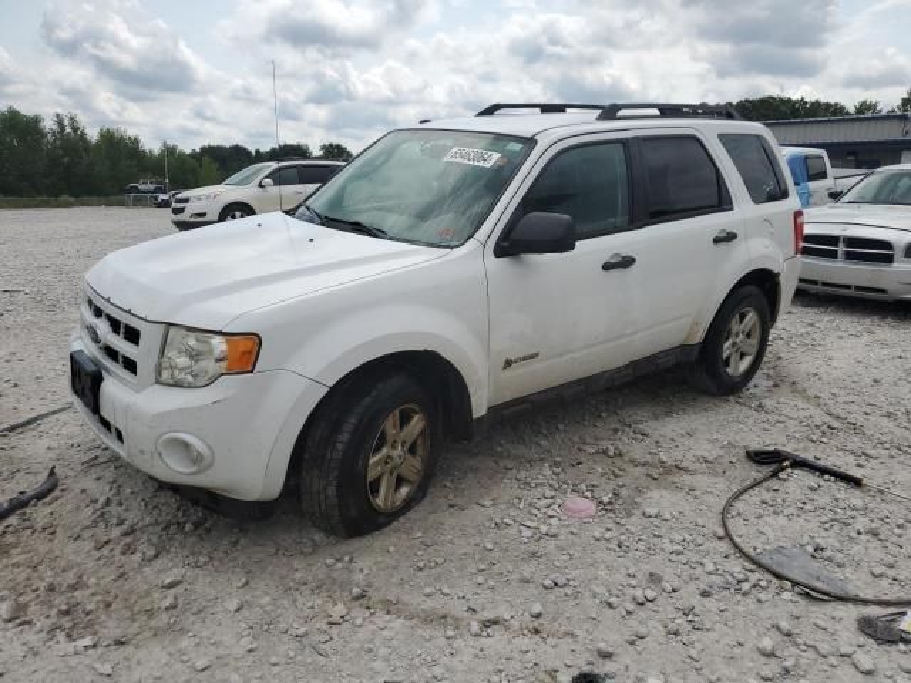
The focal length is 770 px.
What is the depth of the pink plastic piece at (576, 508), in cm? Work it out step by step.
Edge pixels: (560, 504), (597, 511)
True size ≈ 18.4 cm
Size in pixels = √((597 - 560)² + (511 - 504)²) = 38 px
Depth = focal length × true size / size in pixels = 770 × 18.4 / 38 = 372.8 cm
